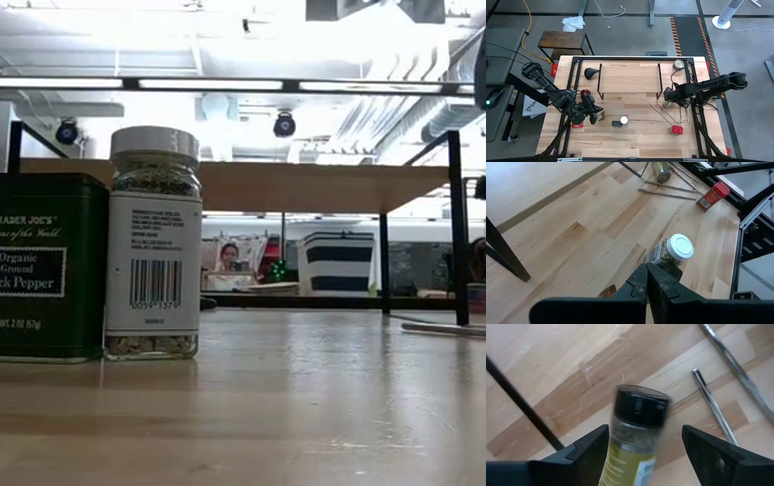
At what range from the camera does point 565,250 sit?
0.28 metres

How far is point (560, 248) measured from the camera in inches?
10.74

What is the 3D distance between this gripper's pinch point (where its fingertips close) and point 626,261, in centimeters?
20.3

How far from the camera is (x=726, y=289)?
1.242 feet

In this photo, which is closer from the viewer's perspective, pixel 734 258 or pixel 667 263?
pixel 667 263

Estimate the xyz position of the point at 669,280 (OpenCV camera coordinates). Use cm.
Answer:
(2.0, 1.9, 7.4)

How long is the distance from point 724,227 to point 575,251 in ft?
1.63

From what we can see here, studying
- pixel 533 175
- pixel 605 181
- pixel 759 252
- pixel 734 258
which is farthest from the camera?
pixel 759 252

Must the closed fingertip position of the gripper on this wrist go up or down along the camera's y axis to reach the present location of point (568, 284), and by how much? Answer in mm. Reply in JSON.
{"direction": "down", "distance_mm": 51}

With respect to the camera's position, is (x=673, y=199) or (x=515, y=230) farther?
(x=673, y=199)

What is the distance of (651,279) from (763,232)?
77.4cm

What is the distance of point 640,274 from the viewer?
0.274 ft

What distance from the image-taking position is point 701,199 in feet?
1.60

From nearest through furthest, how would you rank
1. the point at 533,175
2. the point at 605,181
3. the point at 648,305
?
the point at 533,175 < the point at 648,305 < the point at 605,181

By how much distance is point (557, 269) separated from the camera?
25.5cm

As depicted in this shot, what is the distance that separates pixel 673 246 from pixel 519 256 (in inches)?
10.09

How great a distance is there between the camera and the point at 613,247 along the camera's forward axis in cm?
31.4

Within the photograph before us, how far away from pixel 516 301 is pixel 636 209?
31.3 centimetres

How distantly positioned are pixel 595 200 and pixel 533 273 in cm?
20.5

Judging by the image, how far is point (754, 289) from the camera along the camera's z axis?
1698 millimetres

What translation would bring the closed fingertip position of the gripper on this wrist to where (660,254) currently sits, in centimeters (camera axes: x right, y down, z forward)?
(4.1, -0.1, 14.7)

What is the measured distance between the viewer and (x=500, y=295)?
212 mm

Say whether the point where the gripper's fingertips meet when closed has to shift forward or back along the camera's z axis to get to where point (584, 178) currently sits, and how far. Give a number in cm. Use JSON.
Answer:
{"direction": "forward", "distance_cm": 7.0}

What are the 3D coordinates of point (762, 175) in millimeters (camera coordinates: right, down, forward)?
(3184, -1677, 3511)

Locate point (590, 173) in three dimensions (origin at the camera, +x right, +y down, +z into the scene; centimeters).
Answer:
(-5.3, -9.0, 18.6)

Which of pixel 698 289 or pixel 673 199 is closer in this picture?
pixel 698 289

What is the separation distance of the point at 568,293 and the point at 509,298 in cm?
8.0
